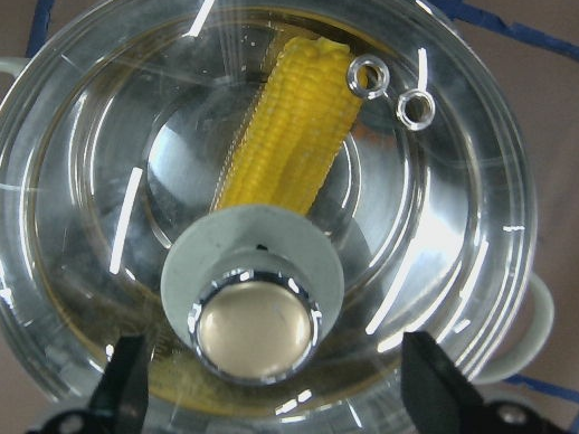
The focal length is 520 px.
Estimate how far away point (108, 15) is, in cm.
19.9
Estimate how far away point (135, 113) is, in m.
0.30
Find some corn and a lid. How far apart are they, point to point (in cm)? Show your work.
Corn: at (306, 110), depth ≈ 24.8 cm
Lid: at (115, 131), depth ≈ 29.3 cm
Gap in the image plane ≈ 10.2 cm
Depth gap = 29.3 − 24.8 = 4.5 cm
Total distance = √(gap in the image plane² + depth gap²) = √(10.2² + 4.5²) = 11.1 cm
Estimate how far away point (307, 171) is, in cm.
26.0
